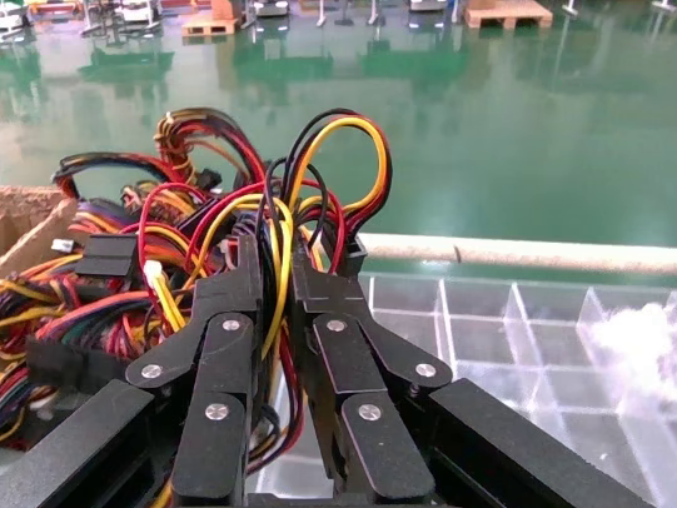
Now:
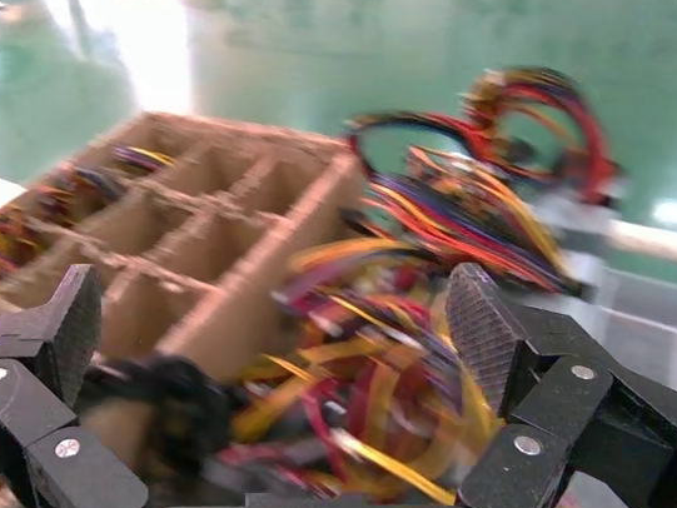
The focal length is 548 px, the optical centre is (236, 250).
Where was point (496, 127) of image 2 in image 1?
[186, 160]
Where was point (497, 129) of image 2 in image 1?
[187, 162]
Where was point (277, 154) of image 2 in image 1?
[3, 210]
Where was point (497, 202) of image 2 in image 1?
[174, 210]
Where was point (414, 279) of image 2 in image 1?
[115, 285]
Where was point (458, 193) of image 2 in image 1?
[141, 207]
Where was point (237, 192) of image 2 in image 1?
out of view
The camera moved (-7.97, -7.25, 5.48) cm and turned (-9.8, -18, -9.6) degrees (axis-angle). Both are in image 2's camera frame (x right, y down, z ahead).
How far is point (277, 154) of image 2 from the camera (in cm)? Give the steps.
In image 1: (3, 210)
Lens distortion: small
With the camera's turn undone = (3, 210) rotated by (9.8, 18, 9.6) degrees = (200, 97)
Disparity in x = 200 - 277 = -77 px
Pixels from centre = 200 - 236 = -36 px
Depth = (focal length * move right - pixels from centre * move ahead) / disparity = (548 * (-7.97) - (-36) * 5.48) / (-77) = (-4367.56 - (-197.28)) / (-77) = -4170.28 / (-77) = 54.2 cm
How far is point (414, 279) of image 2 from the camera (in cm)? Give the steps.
In image 1: (115, 285)
Lens distortion: small
With the camera's turn undone = (115, 285) rotated by (9.8, 18, 9.6) degrees = (292, 185)
Disparity in x = 292 - 414 = -122 px
Pixels from centre = 292 - 236 = 56 px
Depth = (focal length * move right - pixels from centre * move ahead) / disparity = (548 * (-7.97) - 56 * 5.48) / (-122) = (-4367.56 - 306.88) / (-122) = -4674.44 / (-122) = 38.3 cm
